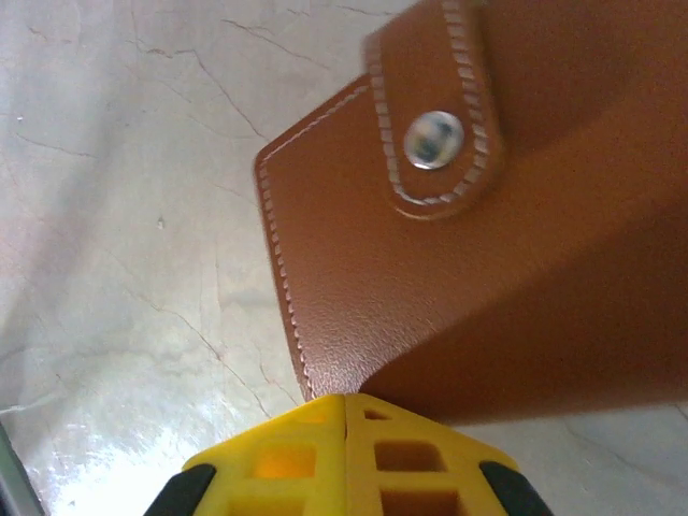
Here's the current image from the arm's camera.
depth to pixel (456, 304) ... 7.7 centimeters
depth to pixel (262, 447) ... 7.0 centimeters
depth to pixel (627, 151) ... 6.1 centimeters
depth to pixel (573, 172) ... 6.5 centimeters
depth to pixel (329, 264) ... 9.4 centimeters
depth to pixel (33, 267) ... 21.7 centimeters
